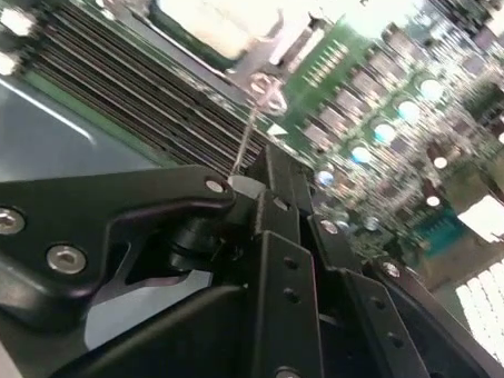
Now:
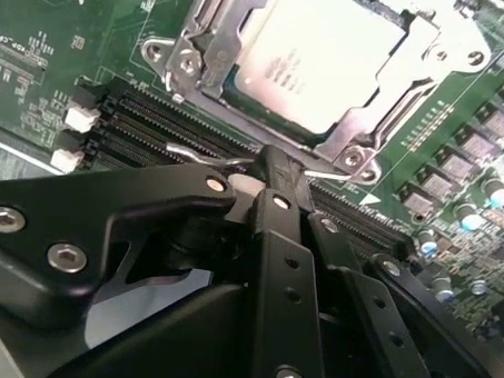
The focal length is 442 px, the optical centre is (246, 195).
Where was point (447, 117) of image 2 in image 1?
[342, 56]
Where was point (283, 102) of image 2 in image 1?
[200, 27]
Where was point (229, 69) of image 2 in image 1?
out of view
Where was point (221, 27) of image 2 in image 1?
out of view
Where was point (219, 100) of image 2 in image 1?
[146, 21]
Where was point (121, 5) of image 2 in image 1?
out of view
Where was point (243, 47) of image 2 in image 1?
out of view
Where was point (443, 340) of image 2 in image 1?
on the gripper
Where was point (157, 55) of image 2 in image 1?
out of view
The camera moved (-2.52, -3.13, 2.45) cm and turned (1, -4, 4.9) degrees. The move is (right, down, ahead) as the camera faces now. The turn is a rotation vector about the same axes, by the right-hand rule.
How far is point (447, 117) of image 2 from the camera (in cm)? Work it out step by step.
Same point in image 1: (342, 56)
Lens distortion: small
With the camera's turn undone = (342, 56) rotated by (-1, 4, -4.9) degrees = (362, 53)
Disparity in x = 362 − 447 = -85 px
Pixels from centre = 362 − 246 = 116 px
Depth = (focal length × move right − pixels from centre × move ahead) ÷ disparity = (442 × (-2.52) − 116 × 2.45) ÷ (-85) = (-1113.84 − 284.2) ÷ (-85) = -1398.04 ÷ (-85) = 16.4 cm
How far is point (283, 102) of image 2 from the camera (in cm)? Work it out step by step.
Same point in image 1: (200, 27)
Lens distortion: small
With the camera's turn undone = (200, 27) rotated by (-1, 4, -4.9) degrees = (218, 40)
Disparity in x = 218 − 283 = -65 px
Pixels from centre = 218 − 246 = -28 px
Depth = (focal length × move right − pixels from centre × move ahead) ÷ disparity = (442 × (-2.52) − (-28) × 2.45) ÷ (-65) = (-1113.84 − (-68.6)) ÷ (-65) = -1045.24 ÷ (-65) = 16.1 cm
